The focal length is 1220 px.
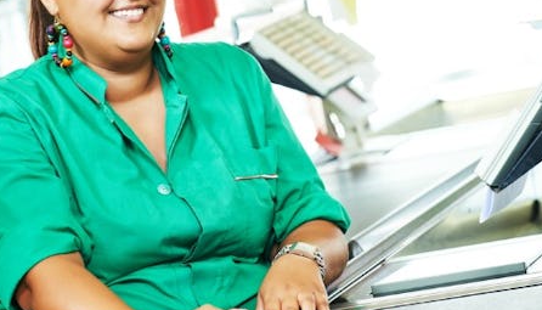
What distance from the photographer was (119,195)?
5.00 feet

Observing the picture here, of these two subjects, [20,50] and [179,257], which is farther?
[20,50]

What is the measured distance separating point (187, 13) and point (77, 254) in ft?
9.88

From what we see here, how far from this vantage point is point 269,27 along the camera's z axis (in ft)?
8.42

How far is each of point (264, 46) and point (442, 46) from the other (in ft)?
4.03

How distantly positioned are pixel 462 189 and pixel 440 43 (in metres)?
1.79

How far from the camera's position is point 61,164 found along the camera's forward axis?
5.03ft

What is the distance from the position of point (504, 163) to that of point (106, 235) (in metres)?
0.51

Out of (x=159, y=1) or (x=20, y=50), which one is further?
(x=20, y=50)

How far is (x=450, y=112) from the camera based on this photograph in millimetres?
2668

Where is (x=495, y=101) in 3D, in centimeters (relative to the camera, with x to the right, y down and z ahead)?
(48, -11, 263)

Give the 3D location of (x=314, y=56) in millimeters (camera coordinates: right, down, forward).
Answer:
(90, -204, 2546)

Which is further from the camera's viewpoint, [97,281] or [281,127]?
[281,127]

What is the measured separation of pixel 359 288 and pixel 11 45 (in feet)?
17.3

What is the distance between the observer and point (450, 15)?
4211mm

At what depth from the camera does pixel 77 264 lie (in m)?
1.43

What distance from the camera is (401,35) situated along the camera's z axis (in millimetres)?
3791

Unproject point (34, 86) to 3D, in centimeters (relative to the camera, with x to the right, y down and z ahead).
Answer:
(-30, -9, 157)

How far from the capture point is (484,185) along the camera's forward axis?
1902 mm

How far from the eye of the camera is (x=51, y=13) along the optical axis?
168cm

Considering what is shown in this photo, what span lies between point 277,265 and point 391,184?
716 mm

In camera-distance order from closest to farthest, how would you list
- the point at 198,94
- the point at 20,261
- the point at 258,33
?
the point at 20,261, the point at 198,94, the point at 258,33

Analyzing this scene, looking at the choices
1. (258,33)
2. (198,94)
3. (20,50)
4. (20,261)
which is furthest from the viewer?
(20,50)
